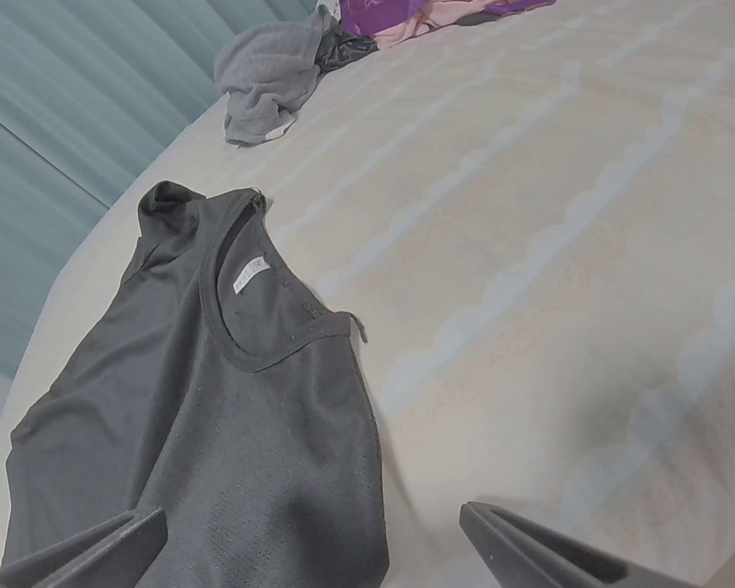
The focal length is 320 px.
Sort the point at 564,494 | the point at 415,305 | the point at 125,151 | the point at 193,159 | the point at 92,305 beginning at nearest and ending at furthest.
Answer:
the point at 564,494
the point at 415,305
the point at 92,305
the point at 193,159
the point at 125,151

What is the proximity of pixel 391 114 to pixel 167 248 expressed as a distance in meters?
0.262

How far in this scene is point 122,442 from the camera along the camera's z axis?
18.3cm

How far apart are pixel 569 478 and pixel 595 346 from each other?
48 millimetres

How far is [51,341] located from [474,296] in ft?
2.600

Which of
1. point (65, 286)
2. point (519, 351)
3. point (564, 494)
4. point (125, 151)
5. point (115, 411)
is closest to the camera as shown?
point (564, 494)

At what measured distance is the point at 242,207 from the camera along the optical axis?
267mm

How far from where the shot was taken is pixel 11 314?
1233 millimetres

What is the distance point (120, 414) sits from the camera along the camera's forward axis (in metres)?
0.205

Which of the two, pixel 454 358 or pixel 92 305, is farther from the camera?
pixel 92 305

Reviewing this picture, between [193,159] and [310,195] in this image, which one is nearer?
[310,195]

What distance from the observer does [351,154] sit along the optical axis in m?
0.266

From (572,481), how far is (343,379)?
0.098 metres

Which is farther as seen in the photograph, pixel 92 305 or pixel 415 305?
pixel 92 305

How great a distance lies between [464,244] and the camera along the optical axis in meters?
0.163

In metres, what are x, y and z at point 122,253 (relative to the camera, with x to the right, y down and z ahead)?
(-0.429, -0.090, 0.478)

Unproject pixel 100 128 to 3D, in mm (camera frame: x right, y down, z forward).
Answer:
(-1131, -805, 1087)

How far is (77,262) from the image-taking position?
0.819 m

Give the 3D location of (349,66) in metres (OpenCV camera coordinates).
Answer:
(-0.014, -0.340, 0.444)

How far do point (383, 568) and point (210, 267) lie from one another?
23.0 cm

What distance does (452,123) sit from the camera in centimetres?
23.1

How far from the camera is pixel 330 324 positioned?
6.41 inches

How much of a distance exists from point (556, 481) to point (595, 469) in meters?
0.014
